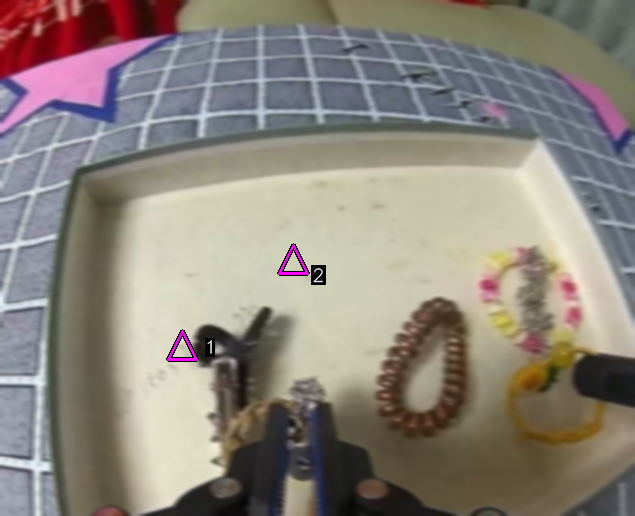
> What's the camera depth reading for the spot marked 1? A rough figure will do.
Depth: 158 mm.
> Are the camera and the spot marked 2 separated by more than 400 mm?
No.
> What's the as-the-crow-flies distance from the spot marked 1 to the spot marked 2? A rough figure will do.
The distance is about 67 mm.
